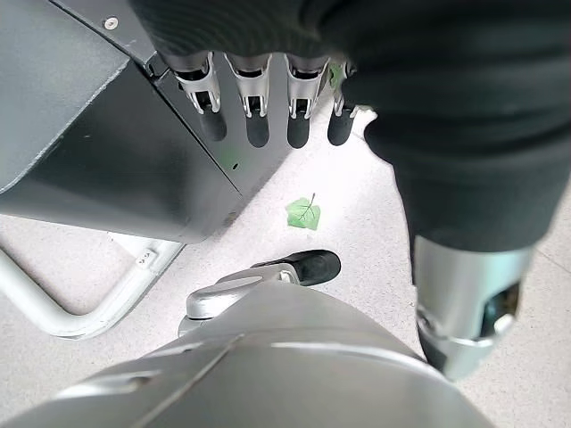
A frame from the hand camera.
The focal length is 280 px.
(1) distance camera the surface at 327,303
(Unit: centimeters) Number only.
Solution: 17.0
(2) Less than 16 centimetres between the lens and the surface at 139,389? Answer yes or no.
Solution: Yes
(3) Measure how much further back the surface at 112,79 is relative to the surface at 506,258. (Unit: centimeters) Number only.
Solution: 11.7
(4) What's the depth to the surface at 216,336? (Unit: centimeters) Number only.
Solution: 12.3
(5) Could you estimate how far the surface at 316,90 is from the camera? (Unit: centimeters) Number only.
Solution: 15.0
